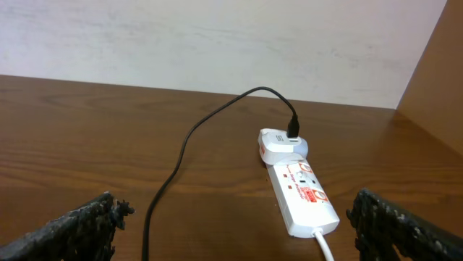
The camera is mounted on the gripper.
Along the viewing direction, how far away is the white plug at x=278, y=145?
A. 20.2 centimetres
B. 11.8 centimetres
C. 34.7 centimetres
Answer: C
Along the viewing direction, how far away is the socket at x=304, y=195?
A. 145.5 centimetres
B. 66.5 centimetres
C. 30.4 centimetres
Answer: C
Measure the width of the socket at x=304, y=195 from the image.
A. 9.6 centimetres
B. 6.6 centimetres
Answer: B
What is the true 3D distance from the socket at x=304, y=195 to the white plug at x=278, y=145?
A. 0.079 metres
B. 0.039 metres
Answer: A
